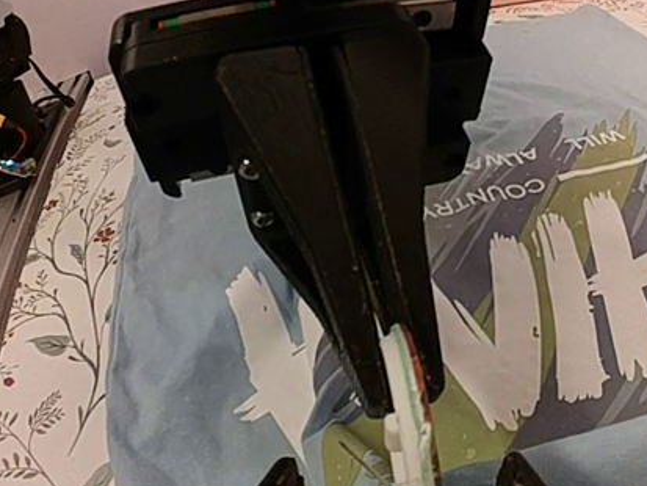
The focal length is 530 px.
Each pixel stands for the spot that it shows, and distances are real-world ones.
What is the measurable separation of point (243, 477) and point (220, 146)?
0.12 metres

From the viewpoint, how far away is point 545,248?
9.51 inches

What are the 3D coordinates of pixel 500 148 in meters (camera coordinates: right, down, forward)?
(0.110, -0.059, 0.316)

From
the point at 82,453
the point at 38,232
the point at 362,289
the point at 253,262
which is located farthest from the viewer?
the point at 38,232

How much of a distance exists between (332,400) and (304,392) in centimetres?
1.5

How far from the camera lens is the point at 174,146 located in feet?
0.46

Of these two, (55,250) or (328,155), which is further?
(55,250)

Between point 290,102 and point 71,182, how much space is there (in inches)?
14.54

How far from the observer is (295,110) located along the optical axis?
4.36 inches

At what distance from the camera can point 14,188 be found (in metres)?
0.43

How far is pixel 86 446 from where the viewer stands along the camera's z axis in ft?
0.70

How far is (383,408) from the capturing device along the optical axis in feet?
0.33

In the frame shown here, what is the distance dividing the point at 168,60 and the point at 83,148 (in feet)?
1.33

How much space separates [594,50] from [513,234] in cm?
26.3

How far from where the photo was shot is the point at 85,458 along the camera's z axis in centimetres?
20.8

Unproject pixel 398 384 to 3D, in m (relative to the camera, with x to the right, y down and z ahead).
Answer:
(0.013, 0.025, 0.092)

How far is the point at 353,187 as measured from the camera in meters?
0.12

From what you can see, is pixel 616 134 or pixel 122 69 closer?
pixel 122 69

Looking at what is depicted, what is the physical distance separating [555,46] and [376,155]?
1.324 feet

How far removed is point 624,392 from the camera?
0.17m

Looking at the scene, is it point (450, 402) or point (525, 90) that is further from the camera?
point (525, 90)

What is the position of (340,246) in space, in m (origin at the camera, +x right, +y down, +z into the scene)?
(0.003, 0.001, 0.106)

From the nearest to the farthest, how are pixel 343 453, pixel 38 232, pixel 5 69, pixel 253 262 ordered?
pixel 343 453 → pixel 253 262 → pixel 38 232 → pixel 5 69
